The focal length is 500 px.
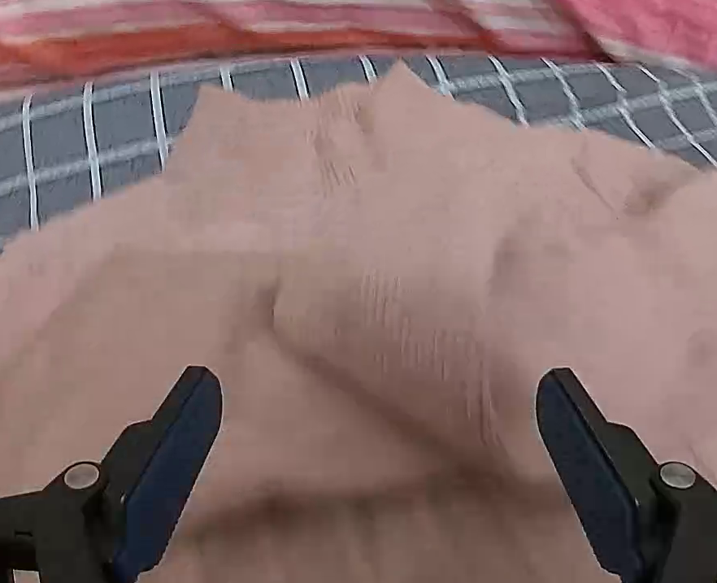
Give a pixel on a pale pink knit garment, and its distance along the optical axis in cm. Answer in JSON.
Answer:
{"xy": [388, 248], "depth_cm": 21.3}

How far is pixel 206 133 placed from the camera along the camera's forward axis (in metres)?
0.24

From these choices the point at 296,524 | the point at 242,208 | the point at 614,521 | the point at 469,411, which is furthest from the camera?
the point at 242,208

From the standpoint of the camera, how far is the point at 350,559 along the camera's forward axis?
0.13 meters

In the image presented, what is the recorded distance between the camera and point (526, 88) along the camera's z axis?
287 mm

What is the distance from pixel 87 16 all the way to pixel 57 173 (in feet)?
0.42

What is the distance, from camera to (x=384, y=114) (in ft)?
0.84

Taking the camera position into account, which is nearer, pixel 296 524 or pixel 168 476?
pixel 168 476

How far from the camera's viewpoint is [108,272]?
7.85 inches

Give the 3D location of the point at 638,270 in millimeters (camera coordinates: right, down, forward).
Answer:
(130, -7, 207)

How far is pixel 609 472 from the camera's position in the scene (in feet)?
0.25

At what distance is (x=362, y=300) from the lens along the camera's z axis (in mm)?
195

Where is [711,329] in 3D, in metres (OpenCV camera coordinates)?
(0.155, 0.021, 0.181)

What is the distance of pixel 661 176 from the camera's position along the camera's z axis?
25.4 cm

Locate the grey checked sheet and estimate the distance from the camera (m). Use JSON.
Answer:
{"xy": [63, 142], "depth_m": 0.242}

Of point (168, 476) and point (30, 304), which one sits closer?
point (168, 476)

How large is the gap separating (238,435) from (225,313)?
0.05 metres

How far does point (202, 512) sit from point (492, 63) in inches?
11.61

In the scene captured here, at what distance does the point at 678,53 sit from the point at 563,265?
277mm
